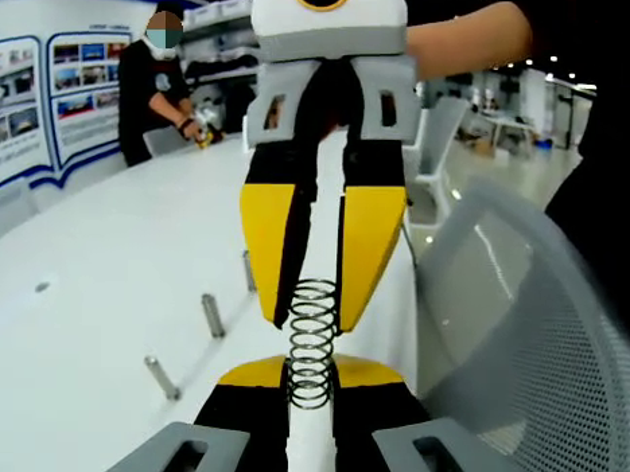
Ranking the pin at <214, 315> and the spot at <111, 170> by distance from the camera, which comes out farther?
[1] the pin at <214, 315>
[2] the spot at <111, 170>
[2] the spot at <111, 170>
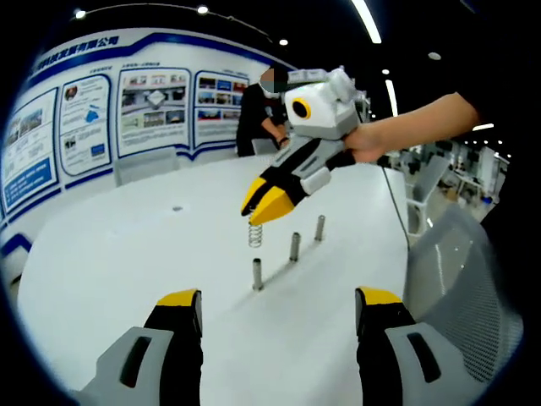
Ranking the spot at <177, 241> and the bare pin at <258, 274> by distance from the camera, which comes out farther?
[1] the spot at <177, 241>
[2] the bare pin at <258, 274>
[1] the spot at <177, 241>
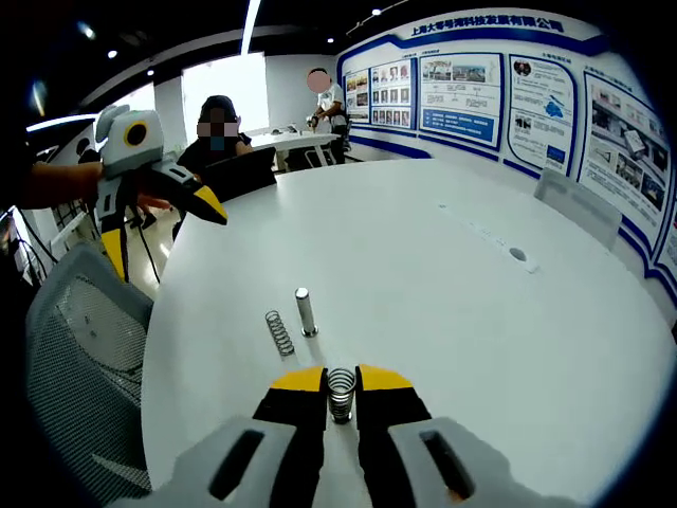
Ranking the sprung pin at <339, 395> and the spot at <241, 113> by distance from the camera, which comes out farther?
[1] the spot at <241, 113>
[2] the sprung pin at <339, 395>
[1] the spot at <241, 113>
